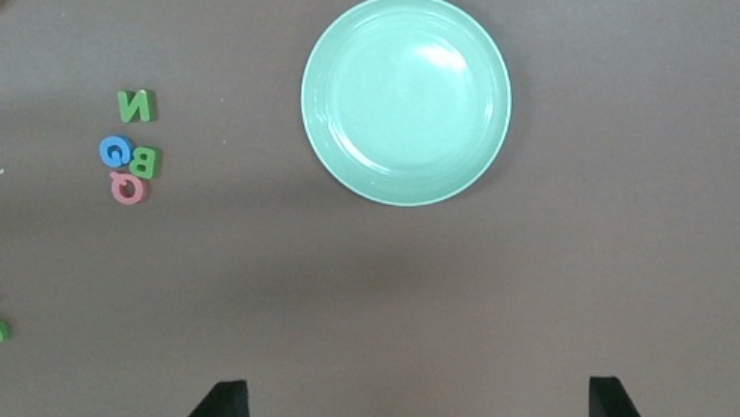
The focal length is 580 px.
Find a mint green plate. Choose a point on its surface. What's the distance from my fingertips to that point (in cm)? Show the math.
Where the fingertips would meet: pixel (418, 389), depth ~ 16.4 cm
Mint green plate: pixel (405, 87), depth ~ 56.3 cm
Forward = object depth - fingertip depth = 56.3 - 16.4 = 39.9 cm
Right of the fingertips ~ -4.0 cm
Down from the fingertips ~ -14.9 cm
Total distance = sqrt(forward**2 + right**2 + down**2) = sqrt(39.9**2 + (-4.0)**2 + (-14.9)**2) = 42.8 cm
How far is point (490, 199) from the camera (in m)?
0.58
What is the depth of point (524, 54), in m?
0.56
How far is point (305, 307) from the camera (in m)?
0.61
